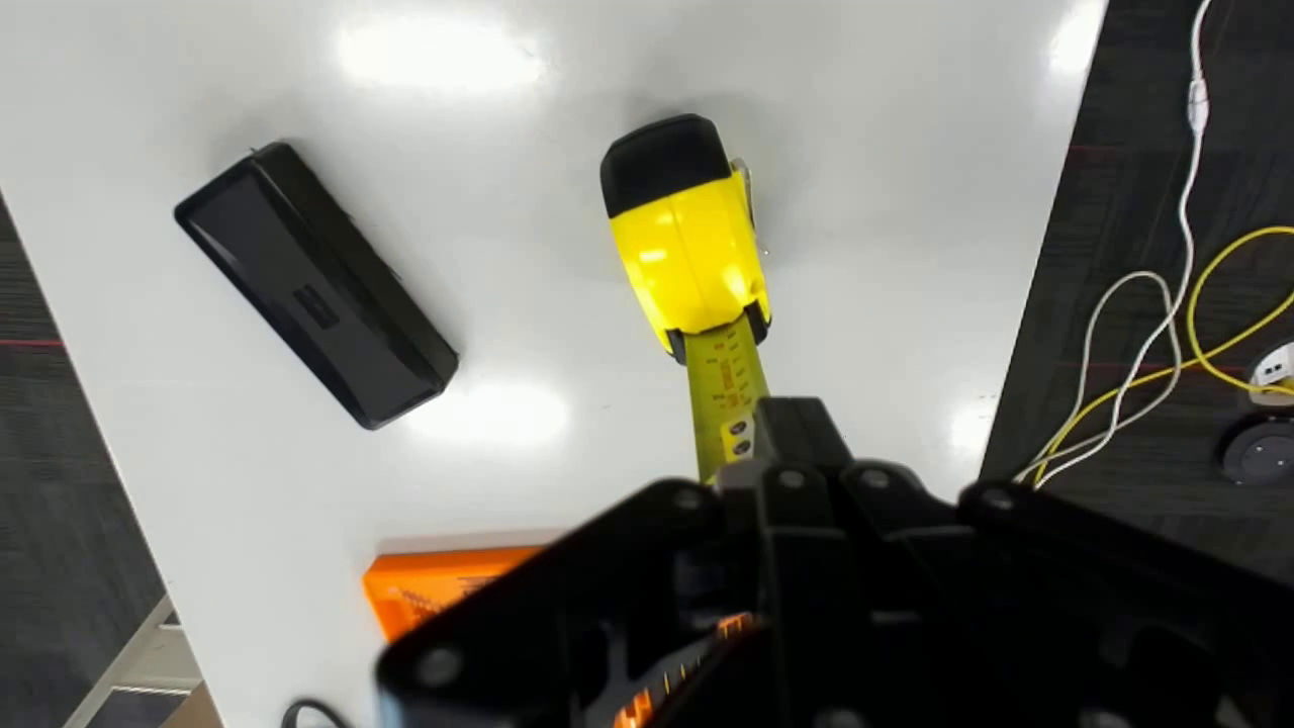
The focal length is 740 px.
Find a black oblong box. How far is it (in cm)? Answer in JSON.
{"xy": [267, 223], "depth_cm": 29.2}
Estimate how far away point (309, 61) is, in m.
0.29
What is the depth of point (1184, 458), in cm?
157.4
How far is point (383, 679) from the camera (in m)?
0.08
